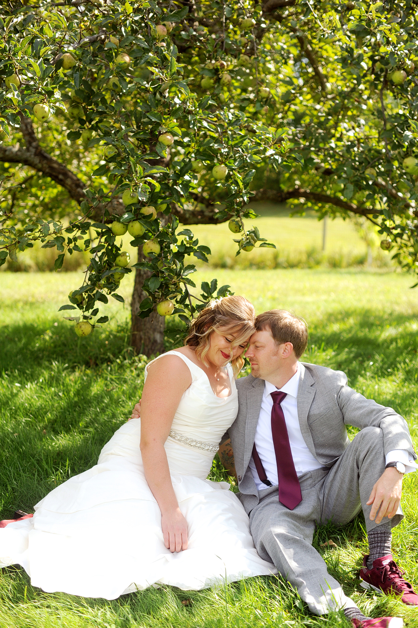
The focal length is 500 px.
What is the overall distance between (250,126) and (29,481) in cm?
261

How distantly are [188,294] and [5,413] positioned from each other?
169 cm

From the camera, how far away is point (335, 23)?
2672 millimetres

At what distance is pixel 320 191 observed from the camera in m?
5.11

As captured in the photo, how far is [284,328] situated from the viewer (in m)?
2.40

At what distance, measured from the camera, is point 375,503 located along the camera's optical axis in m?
1.91

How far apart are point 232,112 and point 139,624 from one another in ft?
8.34

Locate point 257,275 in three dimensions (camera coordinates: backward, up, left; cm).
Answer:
(-1305, 103, -126)

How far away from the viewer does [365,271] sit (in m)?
15.2

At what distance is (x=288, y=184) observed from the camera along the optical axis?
185 inches

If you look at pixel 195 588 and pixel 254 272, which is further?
pixel 254 272

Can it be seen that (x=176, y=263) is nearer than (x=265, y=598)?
No

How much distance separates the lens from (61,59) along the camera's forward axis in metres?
2.35

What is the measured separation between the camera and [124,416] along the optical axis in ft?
11.1

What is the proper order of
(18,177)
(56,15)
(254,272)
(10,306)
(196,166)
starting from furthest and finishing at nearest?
(254,272) > (10,306) > (18,177) > (196,166) > (56,15)

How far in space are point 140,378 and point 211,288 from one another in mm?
1577

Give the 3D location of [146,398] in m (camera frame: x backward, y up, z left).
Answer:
(-2.22, -0.38, 0.28)

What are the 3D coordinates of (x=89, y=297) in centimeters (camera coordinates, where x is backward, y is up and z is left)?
(-244, 8, 59)

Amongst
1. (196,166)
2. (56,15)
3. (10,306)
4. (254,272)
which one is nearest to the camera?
(56,15)

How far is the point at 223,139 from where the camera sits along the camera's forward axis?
2.58 metres

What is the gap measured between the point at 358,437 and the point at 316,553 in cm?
51

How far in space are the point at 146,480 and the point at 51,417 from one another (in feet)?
4.56

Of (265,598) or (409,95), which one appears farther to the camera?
(409,95)
